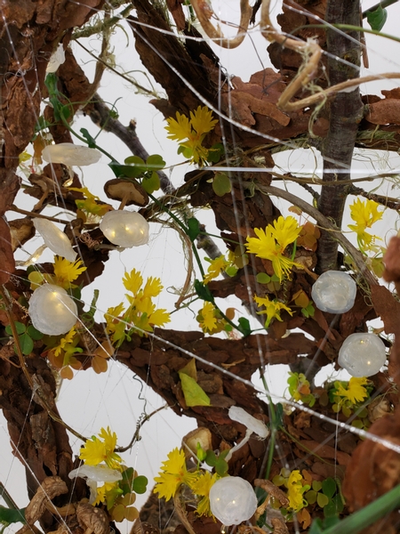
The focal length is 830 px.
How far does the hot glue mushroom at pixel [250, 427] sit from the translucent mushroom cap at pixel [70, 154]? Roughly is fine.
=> Roughly 153 millimeters.
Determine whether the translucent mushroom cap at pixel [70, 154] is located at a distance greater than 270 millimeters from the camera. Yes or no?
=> yes
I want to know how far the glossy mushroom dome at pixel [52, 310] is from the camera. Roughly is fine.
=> Maybe 372 millimeters.
